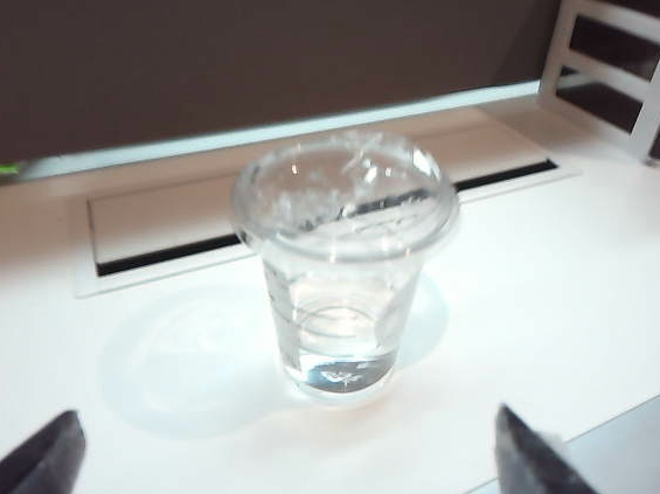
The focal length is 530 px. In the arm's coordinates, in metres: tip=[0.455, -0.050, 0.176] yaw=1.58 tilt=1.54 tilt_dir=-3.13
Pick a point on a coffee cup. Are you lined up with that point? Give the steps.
Coffee cup: at (342, 263)
Where the gripper would land if lowered straight down: below the picture
Error right in the picture ≈ 0.010 m
Error up in the picture ≈ 0.096 m
Picture right, in the arm's axes = (cos(yaw), sin(yaw)) = (cos(1.58), sin(1.58)) = (-0.009, 1.000)
Picture up, in the arm's axes = (-sin(yaw), cos(yaw)) = (-1.000, -0.009)
Move = error right · picture right + error up · picture up = 0.010 · (-0.009, 1.000) + 0.096 · (-1.000, -0.009) = (-0.096, 0.009) m
Target = tip + move = (0.455, -0.050) + (-0.096, 0.009) = (0.359, -0.041) m
Distance to move = √((-0.096)² + 0.009²) = 0.096 m
Lined up (within 0.02 m)? 0.096 ≥ 0.02, so no
